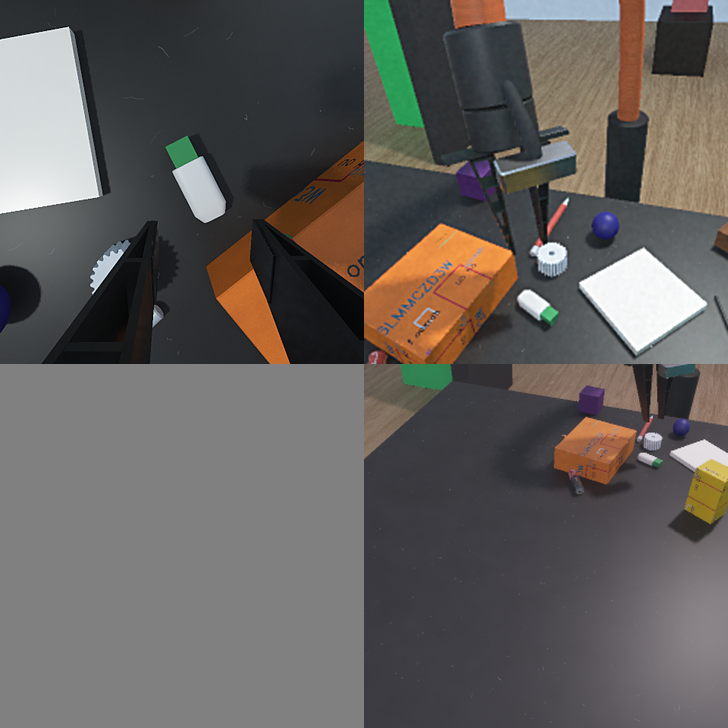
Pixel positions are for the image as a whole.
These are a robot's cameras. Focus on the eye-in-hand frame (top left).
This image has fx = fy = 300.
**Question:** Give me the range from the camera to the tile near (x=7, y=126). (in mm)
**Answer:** I'd say 185 mm.

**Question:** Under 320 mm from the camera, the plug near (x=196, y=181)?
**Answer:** yes

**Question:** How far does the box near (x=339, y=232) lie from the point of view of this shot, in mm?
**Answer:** Around 150 mm.

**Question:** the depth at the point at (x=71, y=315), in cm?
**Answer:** The depth is 20.1 cm.

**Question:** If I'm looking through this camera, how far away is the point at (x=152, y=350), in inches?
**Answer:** Roughly 8.0 in.

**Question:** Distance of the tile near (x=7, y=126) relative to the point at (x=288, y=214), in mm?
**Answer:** Roughly 181 mm in a straight line.

